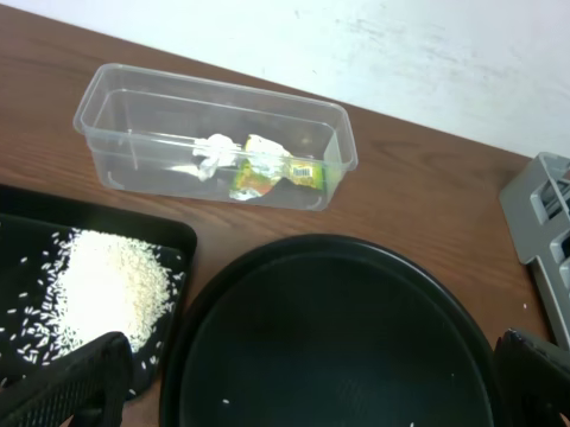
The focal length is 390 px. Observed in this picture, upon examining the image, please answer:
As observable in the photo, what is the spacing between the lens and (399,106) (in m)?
0.710

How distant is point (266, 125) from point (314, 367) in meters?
0.324

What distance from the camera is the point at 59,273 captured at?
41.0 cm

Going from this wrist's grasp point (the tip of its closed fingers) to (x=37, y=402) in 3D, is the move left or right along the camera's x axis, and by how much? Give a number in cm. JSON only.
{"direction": "left", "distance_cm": 4.8}

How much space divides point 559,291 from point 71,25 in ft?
2.861

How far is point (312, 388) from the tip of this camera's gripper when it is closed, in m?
0.322

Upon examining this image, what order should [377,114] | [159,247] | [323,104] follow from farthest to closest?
[377,114] > [323,104] > [159,247]

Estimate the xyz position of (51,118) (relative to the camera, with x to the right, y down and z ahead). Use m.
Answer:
(-0.316, -0.130, 0.549)

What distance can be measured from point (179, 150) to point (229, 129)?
0.135m

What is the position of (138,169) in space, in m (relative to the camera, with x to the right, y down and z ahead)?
(-0.169, -0.052, 0.461)

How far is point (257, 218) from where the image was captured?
20.07 inches

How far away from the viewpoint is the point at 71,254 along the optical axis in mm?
425

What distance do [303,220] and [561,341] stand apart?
0.367m

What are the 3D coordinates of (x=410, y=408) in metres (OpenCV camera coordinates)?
(0.130, 0.202, 0.388)

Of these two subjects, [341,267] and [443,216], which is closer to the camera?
[341,267]

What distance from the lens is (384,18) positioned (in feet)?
1.982

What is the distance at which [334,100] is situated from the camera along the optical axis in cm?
72.1

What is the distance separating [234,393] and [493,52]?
639 millimetres

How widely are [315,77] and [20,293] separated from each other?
0.541m

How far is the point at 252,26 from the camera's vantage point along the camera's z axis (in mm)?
647

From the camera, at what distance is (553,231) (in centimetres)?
50.8

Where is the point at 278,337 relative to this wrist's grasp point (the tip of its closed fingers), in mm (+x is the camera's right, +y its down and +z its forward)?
(-13, 98, 315)

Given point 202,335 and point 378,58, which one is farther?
point 378,58

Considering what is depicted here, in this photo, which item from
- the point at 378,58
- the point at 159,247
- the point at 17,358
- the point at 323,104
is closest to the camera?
the point at 17,358

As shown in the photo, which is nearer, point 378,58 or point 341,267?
point 341,267

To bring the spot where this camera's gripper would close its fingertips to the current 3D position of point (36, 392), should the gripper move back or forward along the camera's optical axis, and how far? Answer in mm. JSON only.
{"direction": "back", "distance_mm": 28}

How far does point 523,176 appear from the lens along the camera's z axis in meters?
0.602
